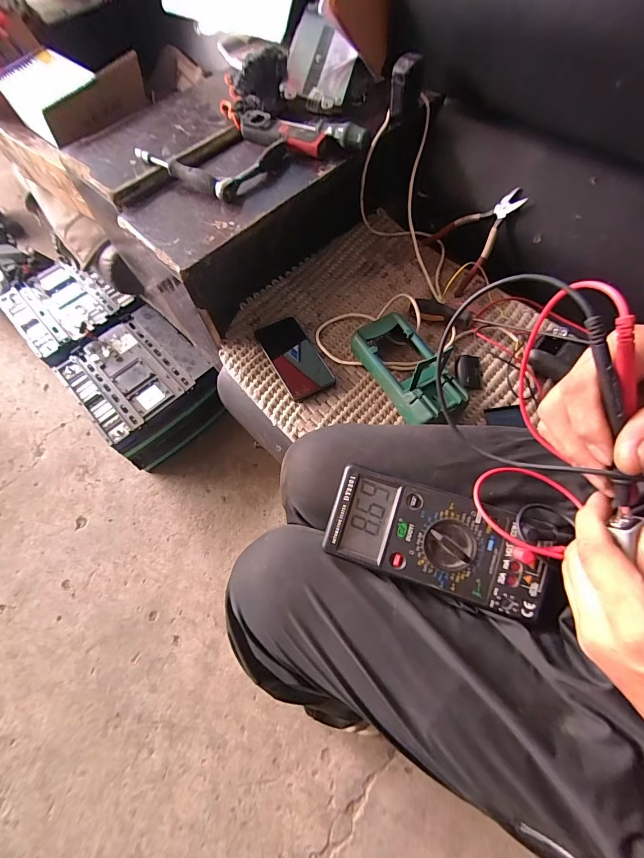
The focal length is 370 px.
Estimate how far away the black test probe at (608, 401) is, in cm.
20.8
